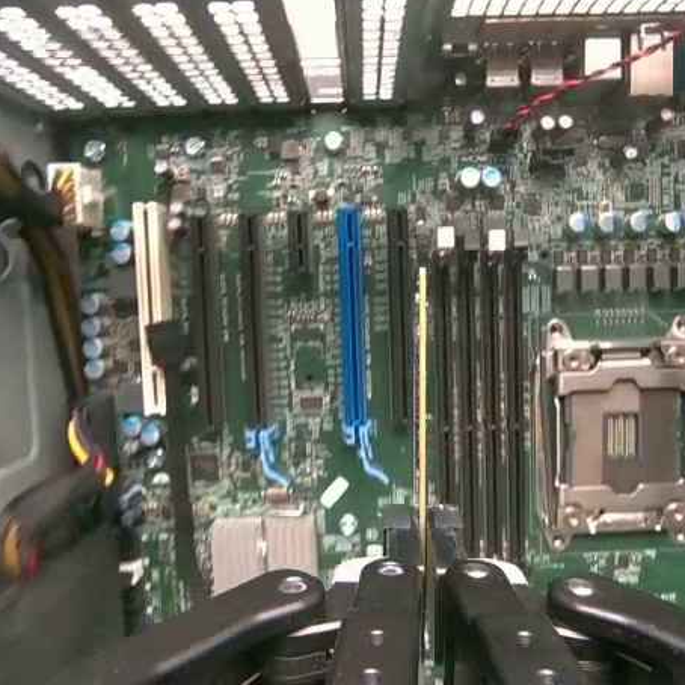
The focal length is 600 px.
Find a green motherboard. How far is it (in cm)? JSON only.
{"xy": [539, 228], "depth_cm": 25.6}
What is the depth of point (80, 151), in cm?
25.0
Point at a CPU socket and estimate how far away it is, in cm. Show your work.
Position in the image: (619, 405)
Endpoints: (618, 342), (621, 532)
Size in pixels = √((621 − 618)² + (532 − 342)²) = 190 px
Physical size ≈ 8.4 cm
Depth = focal length × physical size ÷ size in pixels = 600 × 8.4 ÷ 190 = 26.5 cm
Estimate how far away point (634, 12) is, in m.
0.212
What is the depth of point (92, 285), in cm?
25.3
